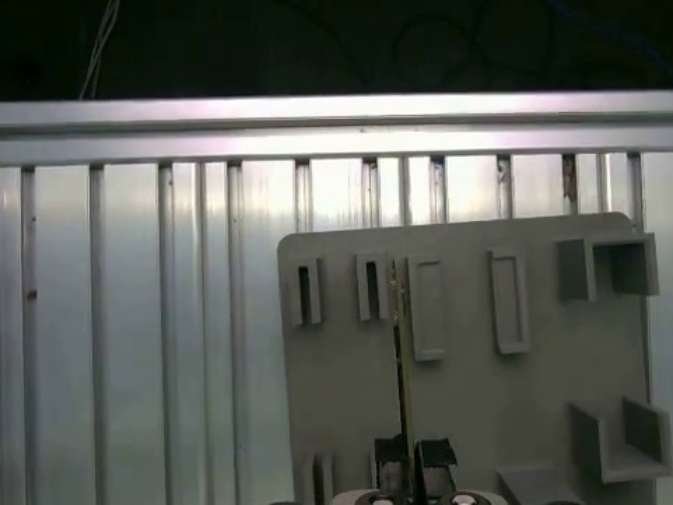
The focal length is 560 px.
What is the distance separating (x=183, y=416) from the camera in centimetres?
32.8

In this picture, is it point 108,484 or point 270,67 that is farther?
point 270,67

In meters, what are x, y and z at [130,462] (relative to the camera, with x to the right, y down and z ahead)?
(-0.119, 0.122, 0.329)

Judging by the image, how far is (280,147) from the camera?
1.083 ft

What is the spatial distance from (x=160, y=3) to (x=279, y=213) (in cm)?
108.9

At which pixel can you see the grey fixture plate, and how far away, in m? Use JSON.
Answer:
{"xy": [491, 397], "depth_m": 0.313}

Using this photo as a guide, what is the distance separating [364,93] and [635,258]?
980mm

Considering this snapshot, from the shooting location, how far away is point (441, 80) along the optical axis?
1.187 m

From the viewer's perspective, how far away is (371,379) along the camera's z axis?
1.038 ft

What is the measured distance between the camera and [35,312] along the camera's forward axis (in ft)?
1.098

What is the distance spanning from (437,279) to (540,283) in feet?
0.205

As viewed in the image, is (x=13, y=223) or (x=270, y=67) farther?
(x=270, y=67)

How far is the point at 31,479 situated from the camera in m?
0.331

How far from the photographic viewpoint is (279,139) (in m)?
0.330

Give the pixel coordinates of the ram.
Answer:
[402,357]

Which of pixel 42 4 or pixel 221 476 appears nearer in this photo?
pixel 221 476

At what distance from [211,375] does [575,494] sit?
221 millimetres

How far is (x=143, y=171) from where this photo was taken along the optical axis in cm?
33.3

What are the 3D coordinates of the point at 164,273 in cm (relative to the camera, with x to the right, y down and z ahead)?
(-10.0, 1.2, 33.3)
